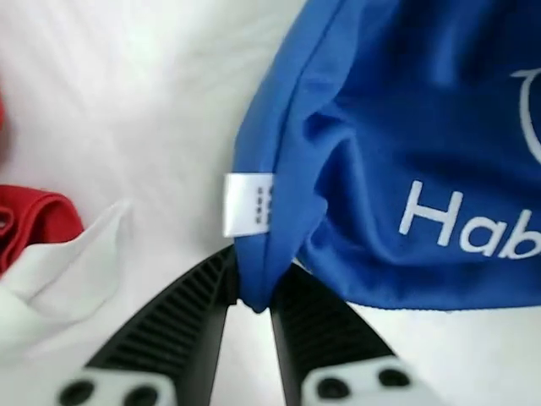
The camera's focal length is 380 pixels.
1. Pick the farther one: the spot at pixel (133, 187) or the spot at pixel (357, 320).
The spot at pixel (133, 187).
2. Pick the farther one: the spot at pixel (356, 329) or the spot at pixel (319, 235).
The spot at pixel (319, 235).
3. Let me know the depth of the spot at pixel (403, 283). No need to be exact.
About 15 cm.
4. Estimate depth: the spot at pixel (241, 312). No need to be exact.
About 17 cm.
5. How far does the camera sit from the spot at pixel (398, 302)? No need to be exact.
About 15 cm.
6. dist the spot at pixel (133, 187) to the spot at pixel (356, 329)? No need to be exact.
About 10 cm.
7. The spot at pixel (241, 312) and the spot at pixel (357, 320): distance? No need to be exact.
About 8 cm.
